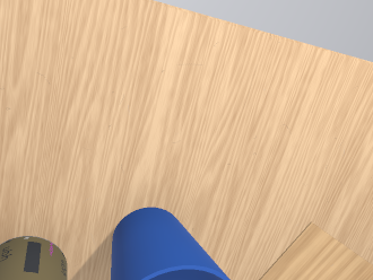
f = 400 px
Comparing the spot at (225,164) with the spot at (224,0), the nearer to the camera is the spot at (225,164).
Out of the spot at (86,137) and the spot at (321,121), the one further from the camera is the spot at (321,121).
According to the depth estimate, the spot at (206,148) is 13.2 inches from the camera.
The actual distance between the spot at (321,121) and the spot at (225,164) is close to 3.6 inches.
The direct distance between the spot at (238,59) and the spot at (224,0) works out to 28.4 inches.
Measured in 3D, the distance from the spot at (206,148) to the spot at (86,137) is 3.9 inches.
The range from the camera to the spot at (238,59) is 12.6 inches.
